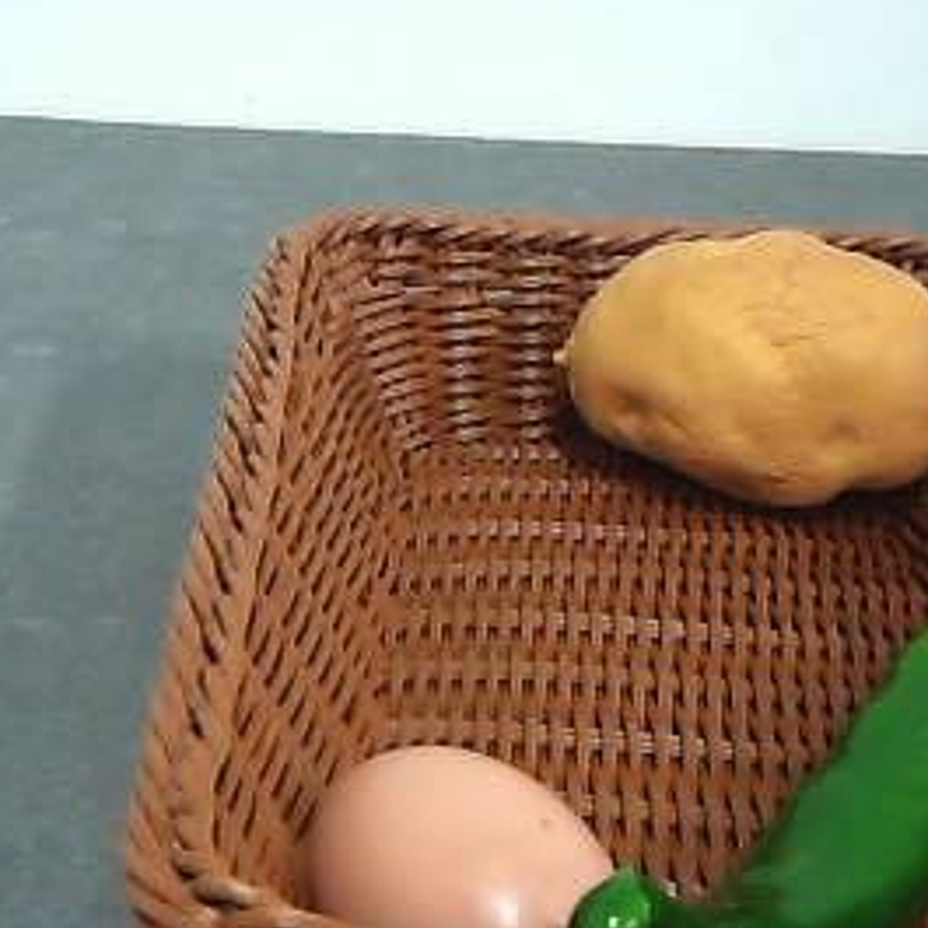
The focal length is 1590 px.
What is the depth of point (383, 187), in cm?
64.8
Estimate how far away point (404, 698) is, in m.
0.33
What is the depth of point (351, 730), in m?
0.31
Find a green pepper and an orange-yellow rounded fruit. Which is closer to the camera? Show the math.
Green pepper: at (880, 831), depth ~ 26.6 cm
Orange-yellow rounded fruit: at (772, 362), depth ~ 37.0 cm
Comparison: 26.6 < 37.0
Closer: green pepper
